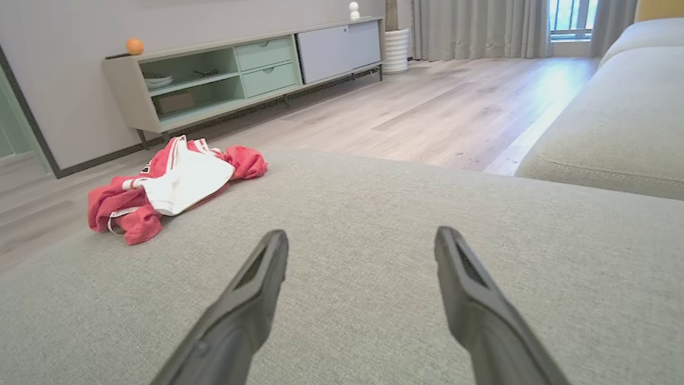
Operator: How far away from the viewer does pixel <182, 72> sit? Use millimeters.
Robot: 2182 mm
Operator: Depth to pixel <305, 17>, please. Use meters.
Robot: 2.864 m
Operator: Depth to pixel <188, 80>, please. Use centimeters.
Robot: 213.8 cm
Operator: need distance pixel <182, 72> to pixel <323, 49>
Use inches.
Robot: 37.0 in
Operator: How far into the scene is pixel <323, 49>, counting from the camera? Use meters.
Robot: 2.564 m
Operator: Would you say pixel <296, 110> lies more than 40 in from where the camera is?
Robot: yes
